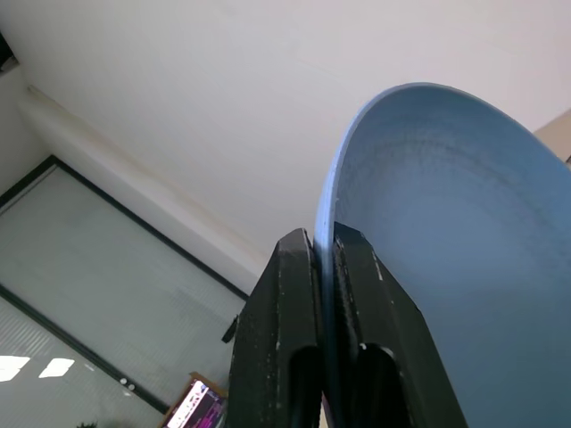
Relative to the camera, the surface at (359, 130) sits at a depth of 12.3cm.
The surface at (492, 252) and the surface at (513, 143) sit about 5.6cm from each other.
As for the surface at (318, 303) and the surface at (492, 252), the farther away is the surface at (492, 252).
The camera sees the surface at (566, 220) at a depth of 17.6cm.
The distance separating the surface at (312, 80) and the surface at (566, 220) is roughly 73.9cm.
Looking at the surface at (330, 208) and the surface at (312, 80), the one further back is the surface at (312, 80).
